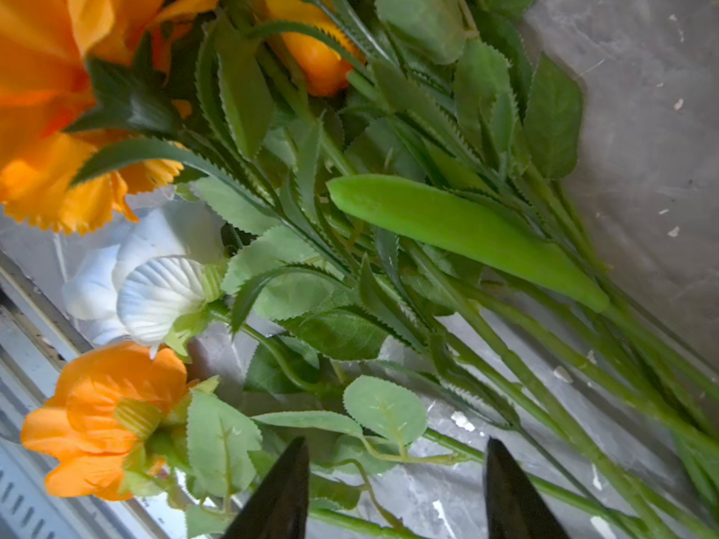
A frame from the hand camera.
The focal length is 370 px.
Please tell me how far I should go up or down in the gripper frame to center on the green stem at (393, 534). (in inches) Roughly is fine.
5 in down

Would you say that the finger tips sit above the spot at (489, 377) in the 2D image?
no

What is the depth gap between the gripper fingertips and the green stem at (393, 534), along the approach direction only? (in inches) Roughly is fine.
~2 in

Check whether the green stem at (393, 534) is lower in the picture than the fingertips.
yes

